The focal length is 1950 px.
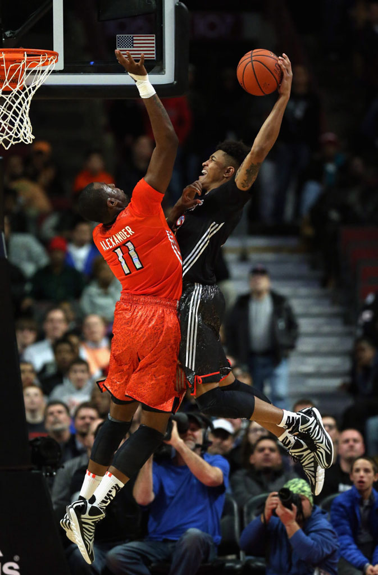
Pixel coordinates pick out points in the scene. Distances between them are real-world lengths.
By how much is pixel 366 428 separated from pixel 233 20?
66.5ft

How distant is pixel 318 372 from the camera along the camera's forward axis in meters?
27.6

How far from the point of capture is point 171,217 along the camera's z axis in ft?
43.5

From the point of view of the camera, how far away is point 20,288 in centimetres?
2552

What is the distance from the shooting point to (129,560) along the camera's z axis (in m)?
15.0

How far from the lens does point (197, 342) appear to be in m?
12.6

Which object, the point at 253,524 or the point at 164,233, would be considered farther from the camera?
the point at 253,524

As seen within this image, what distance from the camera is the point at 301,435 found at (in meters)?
13.1

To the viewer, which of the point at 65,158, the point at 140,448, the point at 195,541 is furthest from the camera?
the point at 65,158

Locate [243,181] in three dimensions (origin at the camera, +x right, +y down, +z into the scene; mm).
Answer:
(349, -681, 12492)

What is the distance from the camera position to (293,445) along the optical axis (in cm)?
1316

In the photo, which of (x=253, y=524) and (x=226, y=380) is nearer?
(x=226, y=380)

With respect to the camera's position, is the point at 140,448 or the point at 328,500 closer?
the point at 140,448

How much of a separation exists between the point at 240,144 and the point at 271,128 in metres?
0.92

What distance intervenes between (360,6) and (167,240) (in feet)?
82.4

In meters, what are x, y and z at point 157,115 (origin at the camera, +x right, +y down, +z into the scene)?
(-0.19, -1.04, 11.82)

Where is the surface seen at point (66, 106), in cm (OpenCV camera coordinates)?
(-226, -335, 3606)

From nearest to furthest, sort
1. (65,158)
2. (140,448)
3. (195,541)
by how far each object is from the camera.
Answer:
(140,448), (195,541), (65,158)

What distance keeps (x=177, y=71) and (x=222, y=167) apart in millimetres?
929

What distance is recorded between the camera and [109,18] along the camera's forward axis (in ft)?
45.4

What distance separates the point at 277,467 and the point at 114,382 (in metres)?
5.01

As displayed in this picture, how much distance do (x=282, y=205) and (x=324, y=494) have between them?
15.1 meters

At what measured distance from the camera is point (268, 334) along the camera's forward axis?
81.0ft
